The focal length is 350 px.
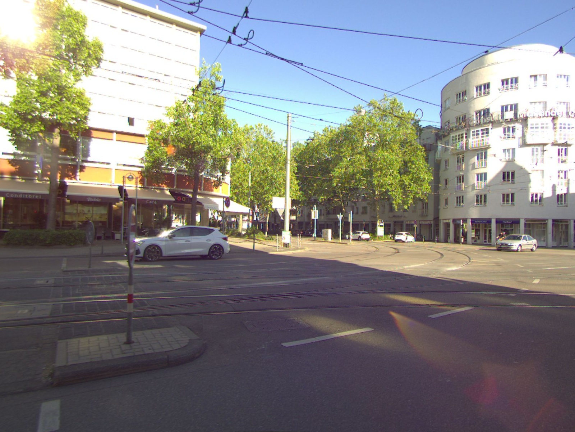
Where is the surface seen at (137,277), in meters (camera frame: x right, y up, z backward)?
(-3.78, -1.47, -8.76)

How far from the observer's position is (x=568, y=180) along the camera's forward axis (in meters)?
46.0

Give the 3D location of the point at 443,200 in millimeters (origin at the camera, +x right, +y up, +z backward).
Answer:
(23588, 2263, -54512)

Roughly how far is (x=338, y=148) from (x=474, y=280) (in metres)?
50.8

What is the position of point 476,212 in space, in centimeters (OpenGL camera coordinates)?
(2545, 47, -4864)

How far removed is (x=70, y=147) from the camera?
1141 inches

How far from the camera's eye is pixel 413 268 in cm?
1301

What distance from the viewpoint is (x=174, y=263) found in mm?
12105

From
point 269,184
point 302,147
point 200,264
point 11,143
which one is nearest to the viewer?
point 200,264

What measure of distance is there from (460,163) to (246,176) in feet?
99.2

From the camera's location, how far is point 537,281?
34.9 ft

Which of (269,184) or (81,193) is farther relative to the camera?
(269,184)

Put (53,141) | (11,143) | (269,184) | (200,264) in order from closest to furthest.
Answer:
1. (200,264)
2. (53,141)
3. (11,143)
4. (269,184)

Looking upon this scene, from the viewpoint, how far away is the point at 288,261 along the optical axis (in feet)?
45.3

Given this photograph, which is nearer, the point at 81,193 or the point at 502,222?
the point at 81,193

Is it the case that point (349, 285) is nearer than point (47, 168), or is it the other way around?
point (349, 285)

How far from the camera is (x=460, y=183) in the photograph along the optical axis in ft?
167

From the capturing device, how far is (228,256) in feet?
51.6

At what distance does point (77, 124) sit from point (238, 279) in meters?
17.9

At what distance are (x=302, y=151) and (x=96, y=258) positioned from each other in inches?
2359

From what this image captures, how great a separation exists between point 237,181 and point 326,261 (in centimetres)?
3653

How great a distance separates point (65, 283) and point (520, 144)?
52.8m

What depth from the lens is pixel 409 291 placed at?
8.22 metres
